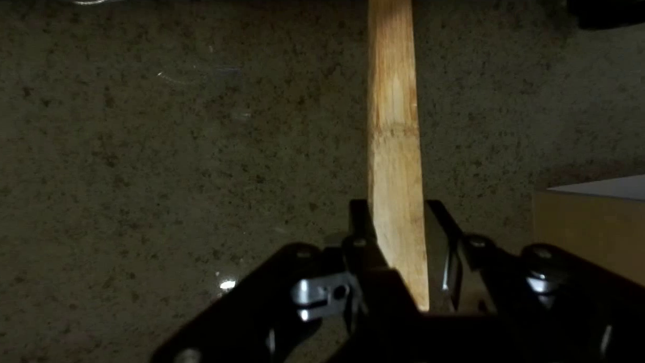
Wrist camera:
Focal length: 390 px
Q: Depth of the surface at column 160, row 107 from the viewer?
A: 0.432 m
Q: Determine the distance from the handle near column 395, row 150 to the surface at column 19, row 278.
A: 0.441 m
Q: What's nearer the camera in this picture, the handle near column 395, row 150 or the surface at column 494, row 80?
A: the handle near column 395, row 150
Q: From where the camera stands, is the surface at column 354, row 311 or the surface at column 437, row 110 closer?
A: the surface at column 354, row 311
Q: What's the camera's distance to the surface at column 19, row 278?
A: 0.409 m
